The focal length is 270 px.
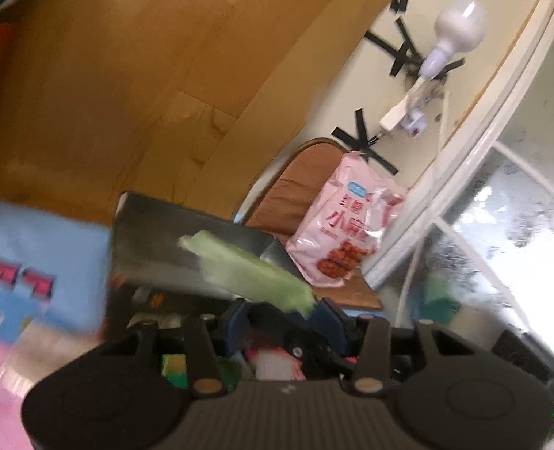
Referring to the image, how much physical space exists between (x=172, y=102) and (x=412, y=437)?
333 millimetres

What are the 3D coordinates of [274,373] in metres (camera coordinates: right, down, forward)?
(-0.003, 0.137, 0.223)

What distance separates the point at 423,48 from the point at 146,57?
1.442 ft

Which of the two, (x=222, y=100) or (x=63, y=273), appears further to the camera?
(x=222, y=100)

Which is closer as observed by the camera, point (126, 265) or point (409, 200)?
point (126, 265)

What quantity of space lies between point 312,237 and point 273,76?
0.797ft

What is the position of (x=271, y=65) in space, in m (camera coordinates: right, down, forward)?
(-0.009, -0.190, 0.284)

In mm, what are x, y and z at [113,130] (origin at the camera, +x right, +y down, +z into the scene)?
(-190, -112, 260)

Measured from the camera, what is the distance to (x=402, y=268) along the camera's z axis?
0.652 metres

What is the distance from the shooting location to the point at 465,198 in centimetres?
55.8

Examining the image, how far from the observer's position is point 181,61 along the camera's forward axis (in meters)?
0.243

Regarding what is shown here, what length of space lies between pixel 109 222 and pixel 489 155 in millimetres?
800

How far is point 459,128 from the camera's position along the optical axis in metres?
0.539

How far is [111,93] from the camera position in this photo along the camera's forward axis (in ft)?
0.761

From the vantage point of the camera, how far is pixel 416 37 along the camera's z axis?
33.8 centimetres

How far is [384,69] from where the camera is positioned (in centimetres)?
36.8

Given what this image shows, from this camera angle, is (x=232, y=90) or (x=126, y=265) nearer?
(x=126, y=265)

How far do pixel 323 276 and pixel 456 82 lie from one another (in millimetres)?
526

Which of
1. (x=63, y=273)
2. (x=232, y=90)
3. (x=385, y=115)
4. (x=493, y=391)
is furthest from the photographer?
(x=385, y=115)

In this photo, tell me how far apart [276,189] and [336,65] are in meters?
0.210

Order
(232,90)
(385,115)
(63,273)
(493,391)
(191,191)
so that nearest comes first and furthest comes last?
1. (493,391)
2. (63,273)
3. (232,90)
4. (191,191)
5. (385,115)

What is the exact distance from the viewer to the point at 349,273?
0.495m

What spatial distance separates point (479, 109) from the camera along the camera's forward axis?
0.502 m
